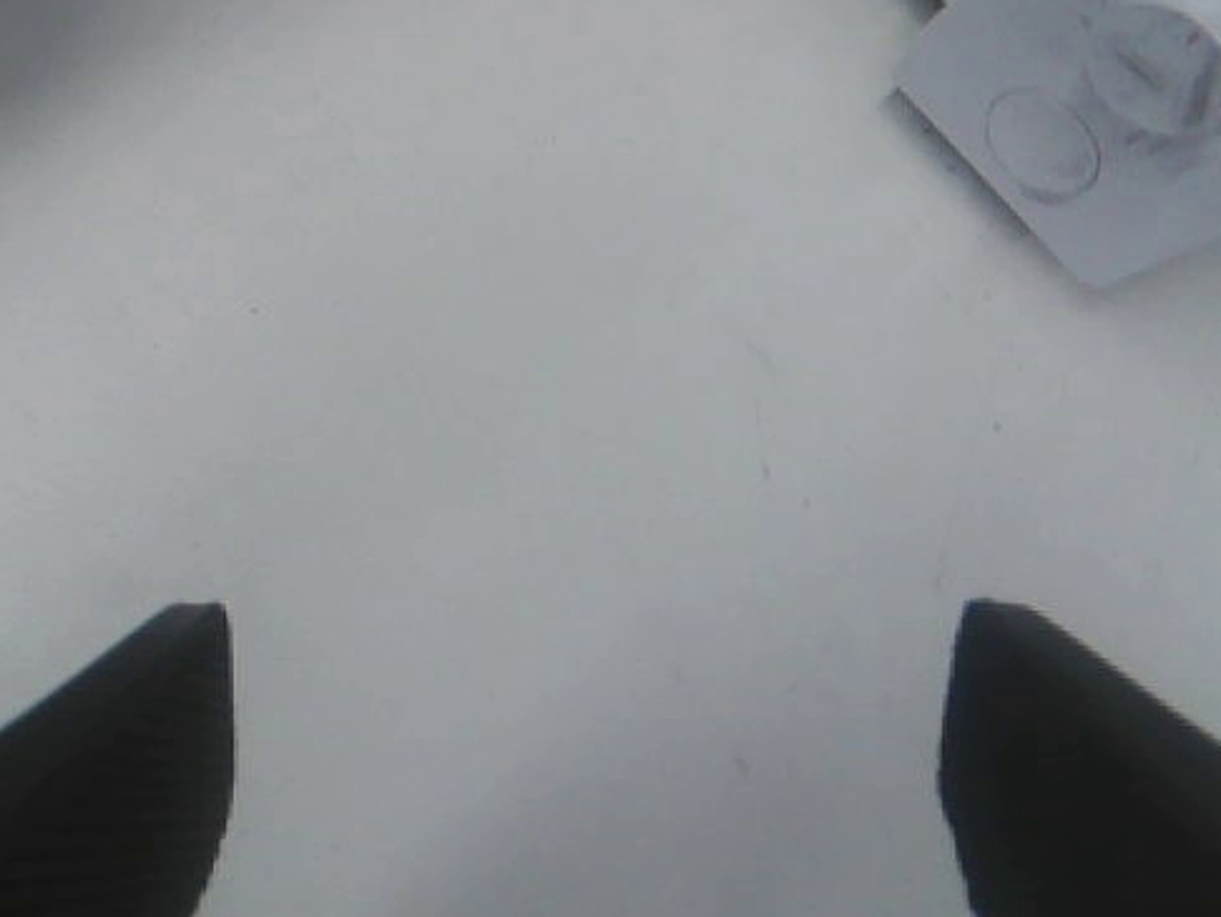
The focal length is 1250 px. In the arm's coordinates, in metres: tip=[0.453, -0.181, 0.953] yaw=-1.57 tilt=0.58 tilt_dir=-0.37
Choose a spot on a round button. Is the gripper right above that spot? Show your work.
Round button: at (1038, 139)
Spot straight below the gripper: (383, 629)
Gap right in the picture ≈ 0.177 m
Gap up in the picture ≈ 0.136 m
Picture right, in the arm's axes = (cos(yaw), sin(yaw)) = (cos(-1.57), sin(-1.57)) = (0.001, -1.000)
Picture up, in the arm's axes = (-sin(yaw), cos(yaw)) = (1.000, 0.001)
Move = gap right × picture right + gap up × picture up = 0.177 × (0.001, -1.000) + 0.136 × (1.000, 0.001) = (0.136, -0.177) m
New position = tip + move = (0.453, -0.181) + (0.136, -0.177) = (0.589, -0.358) m
Length of the move = √(0.136² + (-0.177)²) = 0.223 m
Lined up (within 0.02 m)? 0.223 ≥ 0.02, so no
